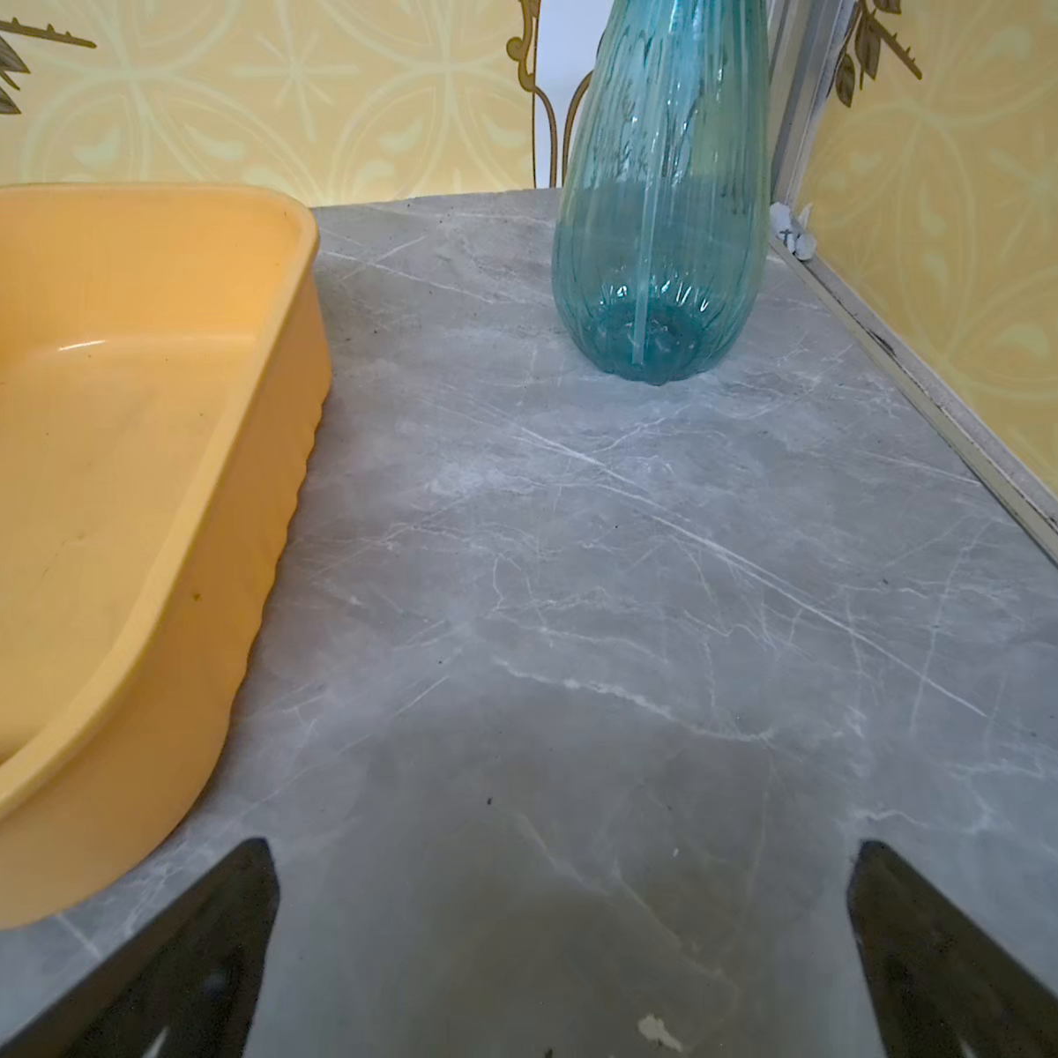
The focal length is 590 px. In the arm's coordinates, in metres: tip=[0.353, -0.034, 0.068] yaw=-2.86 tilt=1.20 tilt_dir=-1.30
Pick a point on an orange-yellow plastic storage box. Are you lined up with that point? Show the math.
Orange-yellow plastic storage box: at (3, 409)
Spot straight below the gripper: (538, 947)
Offset right in the picture ~ -0.223 m
Offset up in the picture ~ 0.170 m
Picture right, in the arm's axes = (cos(yaw), sin(yaw)) = (cos(-2.86), sin(-2.86)) = (-0.961, -0.278)
Picture up, in the arm's axes = (-sin(yaw), cos(yaw)) = (0.278, -0.961)
Move = offset right * picture right + offset up * picture up = -0.223 * (-0.961, -0.278) + 0.170 * (0.278, -0.961) = (0.262, -0.101) m
Goal = tip + move = (0.353, -0.034) + (0.262, -0.101) = (0.615, -0.135) m
Distance to move = sqrt(0.262**2 + (-0.101)**2) = 0.281 m
Lined up (within 0.02 m)? 0.281 >= 0.02, so no
